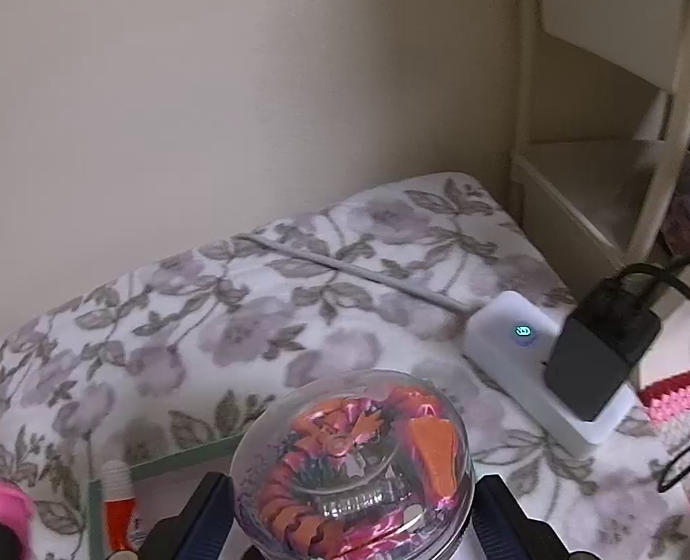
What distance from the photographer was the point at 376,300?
30.8cm

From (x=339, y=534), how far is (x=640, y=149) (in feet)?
2.043

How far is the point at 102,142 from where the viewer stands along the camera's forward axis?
32.1 cm

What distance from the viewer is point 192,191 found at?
37.9 centimetres

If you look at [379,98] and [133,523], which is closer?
[133,523]

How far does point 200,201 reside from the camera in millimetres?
387

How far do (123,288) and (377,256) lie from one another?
247mm

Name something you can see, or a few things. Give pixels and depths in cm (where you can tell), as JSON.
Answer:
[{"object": "black charger", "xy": [604, 352], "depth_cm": 15.5}, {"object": "clear round container", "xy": [351, 432]}, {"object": "white power strip", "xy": [516, 331], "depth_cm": 23.7}, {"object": "red glue stick", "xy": [119, 513], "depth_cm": 18.1}]

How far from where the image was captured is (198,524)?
0.259 ft

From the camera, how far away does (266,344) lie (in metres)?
0.294

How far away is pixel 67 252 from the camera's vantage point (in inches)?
14.33

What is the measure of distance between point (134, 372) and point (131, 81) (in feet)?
0.825

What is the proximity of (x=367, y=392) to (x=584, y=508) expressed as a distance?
0.561 ft

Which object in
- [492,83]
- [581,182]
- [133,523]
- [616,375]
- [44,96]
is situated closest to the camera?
[616,375]

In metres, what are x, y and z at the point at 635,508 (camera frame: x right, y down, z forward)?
(0.172, 0.123, 0.171)

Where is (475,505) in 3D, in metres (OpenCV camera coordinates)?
(0.035, 0.058, 0.094)

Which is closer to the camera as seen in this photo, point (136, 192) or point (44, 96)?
point (44, 96)

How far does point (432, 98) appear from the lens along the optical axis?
38.9cm
